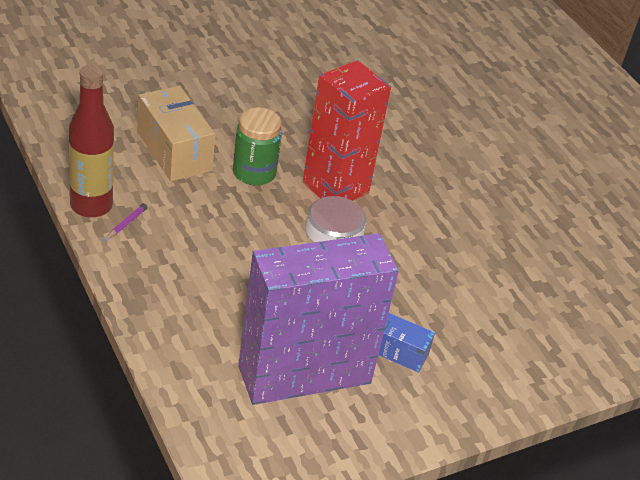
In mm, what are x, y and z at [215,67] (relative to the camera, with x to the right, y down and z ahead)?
(-172, -285, 2013)

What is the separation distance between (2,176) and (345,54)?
3.107 feet

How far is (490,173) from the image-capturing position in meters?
1.904

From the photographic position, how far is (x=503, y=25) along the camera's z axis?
221.8 centimetres

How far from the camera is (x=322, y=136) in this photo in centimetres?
174.4

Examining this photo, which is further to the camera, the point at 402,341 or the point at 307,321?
the point at 402,341

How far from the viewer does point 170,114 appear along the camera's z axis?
5.882 feet

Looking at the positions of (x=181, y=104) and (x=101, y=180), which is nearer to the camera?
(x=101, y=180)

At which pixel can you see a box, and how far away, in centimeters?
(345, 131), 169.6 centimeters

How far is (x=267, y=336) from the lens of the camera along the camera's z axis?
1.429 meters

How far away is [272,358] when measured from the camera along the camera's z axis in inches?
57.51

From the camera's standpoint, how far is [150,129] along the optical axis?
71.28 inches

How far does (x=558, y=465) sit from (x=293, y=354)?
3.228ft

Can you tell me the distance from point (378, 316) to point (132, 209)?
0.454 meters

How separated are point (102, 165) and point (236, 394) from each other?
0.377 meters

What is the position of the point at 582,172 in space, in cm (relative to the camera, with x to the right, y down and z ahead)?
(41.7, -10.7, 193.6)

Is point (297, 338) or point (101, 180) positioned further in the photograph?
point (101, 180)

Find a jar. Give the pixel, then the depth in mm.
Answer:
[257, 146], 1753 mm

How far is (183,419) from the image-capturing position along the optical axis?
148.5 centimetres
